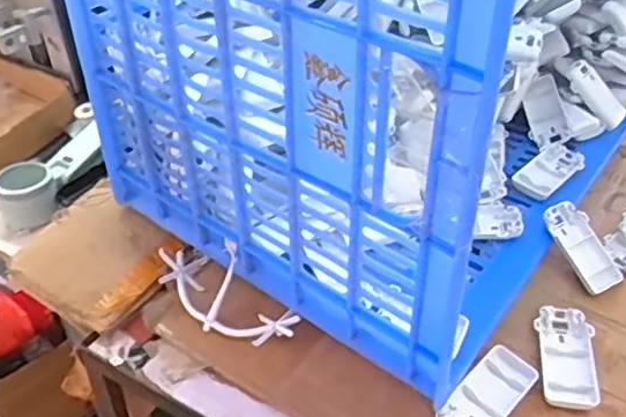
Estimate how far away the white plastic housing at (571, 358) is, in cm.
58.2
